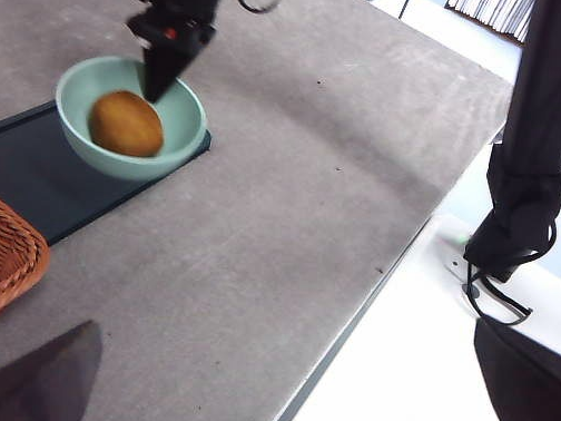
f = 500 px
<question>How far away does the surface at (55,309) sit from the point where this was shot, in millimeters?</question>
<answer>Approx. 429 millimeters</answer>
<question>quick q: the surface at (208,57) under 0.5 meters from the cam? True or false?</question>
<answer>False</answer>
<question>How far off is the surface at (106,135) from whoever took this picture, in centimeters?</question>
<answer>Approx. 52.1 centimeters</answer>
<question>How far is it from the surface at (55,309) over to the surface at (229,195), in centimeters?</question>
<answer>Approx. 21.8 centimeters</answer>
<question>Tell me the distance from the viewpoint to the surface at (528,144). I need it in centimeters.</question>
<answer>Approx. 47.1 centimeters</answer>
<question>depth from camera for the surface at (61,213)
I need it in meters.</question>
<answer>Approx. 0.492 meters</answer>
